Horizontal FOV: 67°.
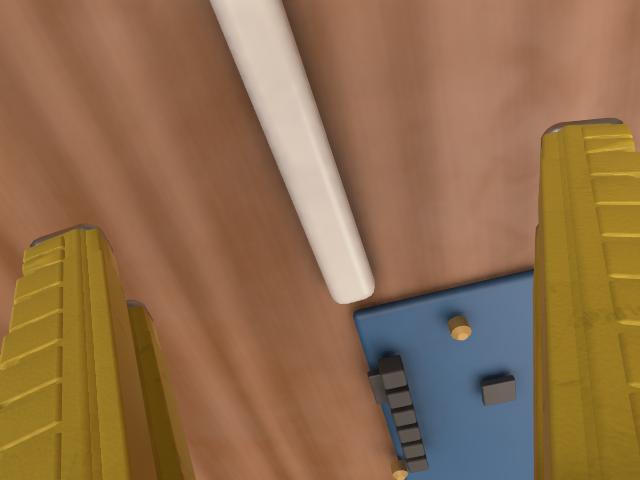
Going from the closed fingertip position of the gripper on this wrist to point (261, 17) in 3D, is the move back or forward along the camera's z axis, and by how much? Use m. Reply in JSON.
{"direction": "forward", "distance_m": 0.036}

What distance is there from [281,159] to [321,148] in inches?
0.73

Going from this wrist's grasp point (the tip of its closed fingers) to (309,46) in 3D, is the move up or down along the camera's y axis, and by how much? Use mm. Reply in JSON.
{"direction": "up", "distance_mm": 81}

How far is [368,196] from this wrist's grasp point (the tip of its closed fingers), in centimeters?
10.8

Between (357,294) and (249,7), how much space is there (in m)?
0.151

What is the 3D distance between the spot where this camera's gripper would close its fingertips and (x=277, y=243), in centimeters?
12.0

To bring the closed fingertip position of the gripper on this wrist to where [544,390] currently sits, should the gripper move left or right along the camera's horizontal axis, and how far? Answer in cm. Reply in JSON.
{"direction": "right", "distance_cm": 3.3}

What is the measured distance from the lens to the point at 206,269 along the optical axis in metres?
0.272

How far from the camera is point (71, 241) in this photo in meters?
0.130

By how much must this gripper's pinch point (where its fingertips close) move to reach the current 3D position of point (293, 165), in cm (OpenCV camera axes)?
(-1.4, -3.2, 7.1)

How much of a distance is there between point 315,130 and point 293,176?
0.078 ft

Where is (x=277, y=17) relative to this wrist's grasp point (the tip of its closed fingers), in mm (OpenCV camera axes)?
(-18, -84, 38)

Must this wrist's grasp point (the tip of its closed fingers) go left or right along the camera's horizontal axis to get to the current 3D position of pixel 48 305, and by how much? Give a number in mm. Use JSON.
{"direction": "left", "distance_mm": 62}

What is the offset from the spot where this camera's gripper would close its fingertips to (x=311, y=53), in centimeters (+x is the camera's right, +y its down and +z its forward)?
(-0.6, -7.9, 6.1)

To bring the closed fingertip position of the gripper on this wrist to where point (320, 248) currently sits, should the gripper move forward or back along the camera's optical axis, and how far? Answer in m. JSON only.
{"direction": "forward", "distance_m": 0.099}

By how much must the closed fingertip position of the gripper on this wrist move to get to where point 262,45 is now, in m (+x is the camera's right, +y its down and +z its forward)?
(-0.024, -0.074, 0.041)

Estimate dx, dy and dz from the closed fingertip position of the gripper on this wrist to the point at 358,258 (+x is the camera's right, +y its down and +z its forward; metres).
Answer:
(0.018, 0.011, 0.105)

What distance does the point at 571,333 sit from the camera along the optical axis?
7.4 cm

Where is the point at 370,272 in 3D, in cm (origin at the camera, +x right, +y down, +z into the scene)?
(2.8, 1.8, 26.4)

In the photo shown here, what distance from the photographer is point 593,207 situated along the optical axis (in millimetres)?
96
